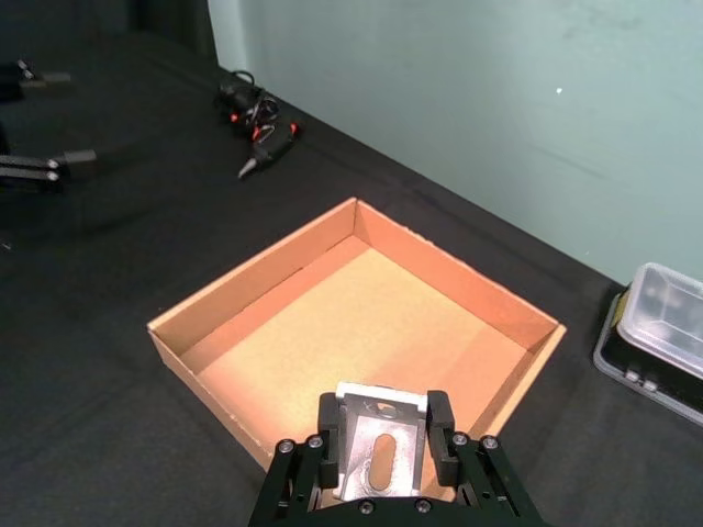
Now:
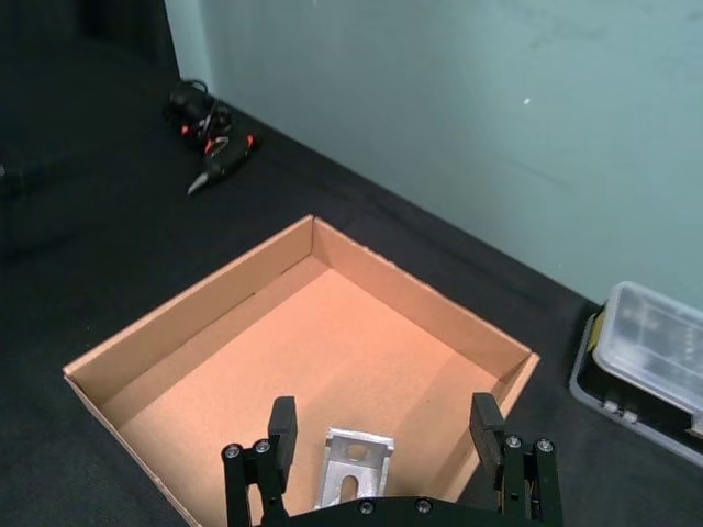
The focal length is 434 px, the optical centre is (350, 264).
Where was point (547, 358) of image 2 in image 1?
[573, 332]
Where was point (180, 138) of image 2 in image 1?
[229, 126]
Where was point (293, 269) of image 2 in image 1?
[337, 247]
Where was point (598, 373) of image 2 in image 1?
[621, 346]
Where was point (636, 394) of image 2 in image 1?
[657, 365]
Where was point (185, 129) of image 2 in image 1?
[234, 117]
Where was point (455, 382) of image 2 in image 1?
[486, 351]
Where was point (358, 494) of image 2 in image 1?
[400, 441]
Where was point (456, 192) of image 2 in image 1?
[486, 180]
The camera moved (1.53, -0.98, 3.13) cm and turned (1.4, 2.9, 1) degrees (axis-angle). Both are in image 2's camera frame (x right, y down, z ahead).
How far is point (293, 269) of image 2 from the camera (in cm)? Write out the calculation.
Same point in image 1: (337, 247)
Lens distortion: small
Without the rotation = (337, 247) rotated by (-1.4, -2.9, -1) degrees = (315, 258)
Parallax in x = 315 - 293 = 22 px
Pixels from centre = 315 - 350 = -35 px
Depth = (focal length · move right - pixels from centre · move ahead) / parallax = (434 · 1.53 - (-35) · 3.13) / 22 = (664.02 - (-109.55)) / 22 = 773.57 / 22 = 35.2 cm
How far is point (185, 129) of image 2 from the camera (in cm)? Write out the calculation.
Same point in image 1: (234, 117)
Lens distortion: small
Without the rotation = (234, 117) rotated by (-1.4, -2.9, -1) degrees = (209, 129)
Parallax in x = 209 - 185 = 24 px
Pixels from centre = 209 - 350 = -141 px
Depth = (focal length · move right - pixels from centre · move ahead) / parallax = (434 · 1.53 - (-141) · 3.13) / 24 = (664.02 - (-441.33)) / 24 = 1105.35 / 24 = 46.1 cm
